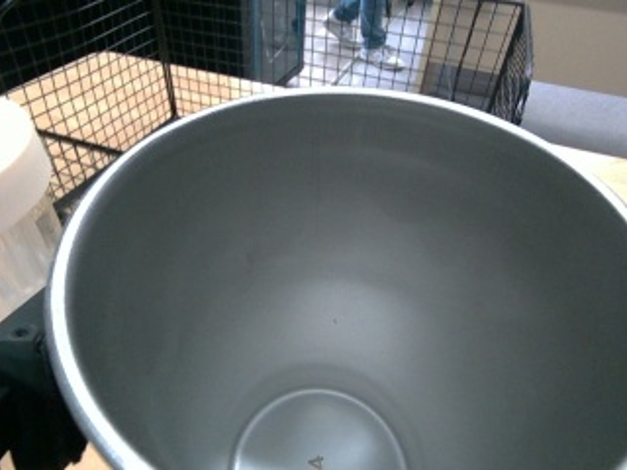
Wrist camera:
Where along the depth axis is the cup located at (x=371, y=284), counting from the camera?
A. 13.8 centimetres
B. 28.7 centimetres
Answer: A.
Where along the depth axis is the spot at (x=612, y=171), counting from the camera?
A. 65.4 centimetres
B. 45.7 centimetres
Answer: B.
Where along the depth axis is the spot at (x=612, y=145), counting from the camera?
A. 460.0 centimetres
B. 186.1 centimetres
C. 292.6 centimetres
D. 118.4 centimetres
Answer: B.
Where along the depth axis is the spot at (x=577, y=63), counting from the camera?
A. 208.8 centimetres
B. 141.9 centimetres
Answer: B.
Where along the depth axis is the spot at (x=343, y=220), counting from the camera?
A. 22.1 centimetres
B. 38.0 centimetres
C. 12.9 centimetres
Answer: C.
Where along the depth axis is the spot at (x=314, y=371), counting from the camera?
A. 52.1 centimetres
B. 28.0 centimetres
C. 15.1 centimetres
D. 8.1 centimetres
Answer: C.
